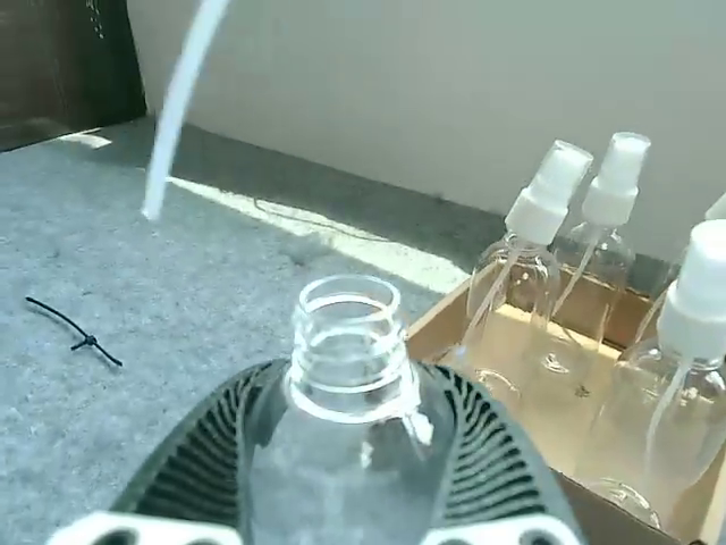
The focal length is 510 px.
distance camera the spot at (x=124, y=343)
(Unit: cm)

32.0 centimeters.

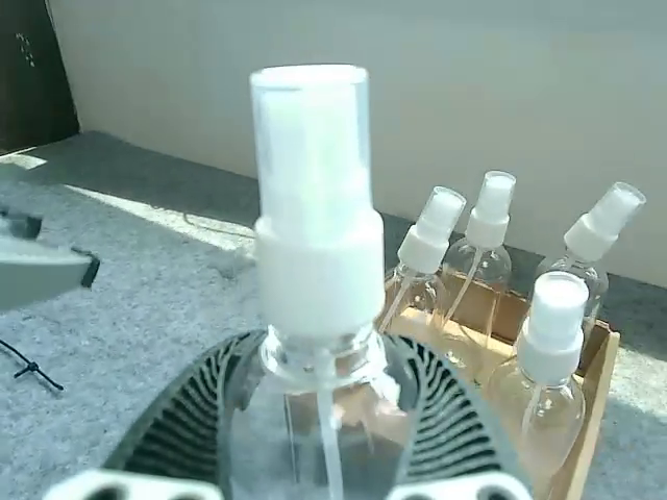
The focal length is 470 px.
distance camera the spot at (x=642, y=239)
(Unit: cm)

40.8 centimeters.

